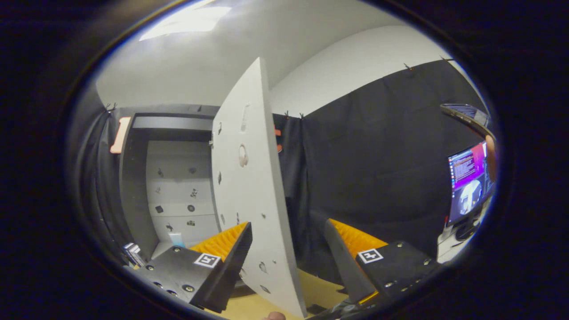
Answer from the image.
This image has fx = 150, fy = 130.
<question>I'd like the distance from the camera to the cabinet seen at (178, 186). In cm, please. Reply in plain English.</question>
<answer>The z-distance from the camera to the cabinet seen at (178, 186) is 57.3 cm.</answer>
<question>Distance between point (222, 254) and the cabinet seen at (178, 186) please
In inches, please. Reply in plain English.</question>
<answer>The distance from point (222, 254) to the cabinet seen at (178, 186) is 27.8 in.</answer>
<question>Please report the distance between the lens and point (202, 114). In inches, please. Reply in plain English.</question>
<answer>The depth of point (202, 114) is 18.5 in.</answer>
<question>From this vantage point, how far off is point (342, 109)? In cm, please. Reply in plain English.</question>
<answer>Point (342, 109) appears at a camera distance of 101.8 cm.</answer>
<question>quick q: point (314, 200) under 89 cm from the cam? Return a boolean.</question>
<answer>false</answer>
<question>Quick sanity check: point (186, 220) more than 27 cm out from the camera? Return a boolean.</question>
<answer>true</answer>
